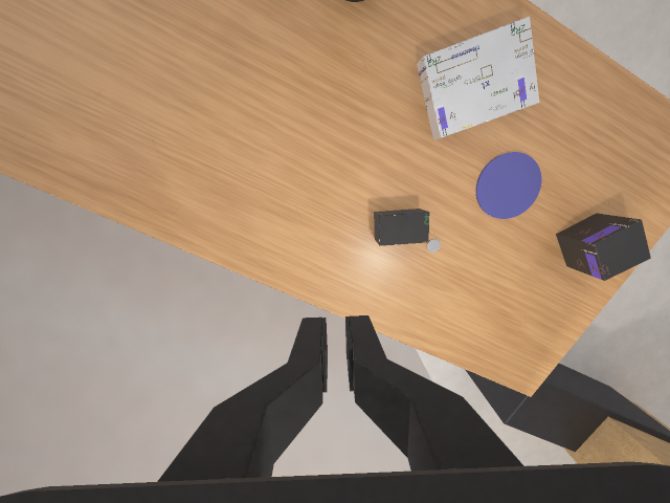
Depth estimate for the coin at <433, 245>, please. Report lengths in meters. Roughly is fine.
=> 0.43 m.
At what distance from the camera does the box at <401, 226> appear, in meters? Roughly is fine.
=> 0.38 m.
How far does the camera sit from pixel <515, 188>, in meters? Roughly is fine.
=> 0.41 m.
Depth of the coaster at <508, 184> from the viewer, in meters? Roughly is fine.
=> 0.41 m.
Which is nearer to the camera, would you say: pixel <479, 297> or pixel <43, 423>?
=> Pixel <43, 423>.
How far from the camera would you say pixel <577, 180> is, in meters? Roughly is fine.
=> 0.42 m.
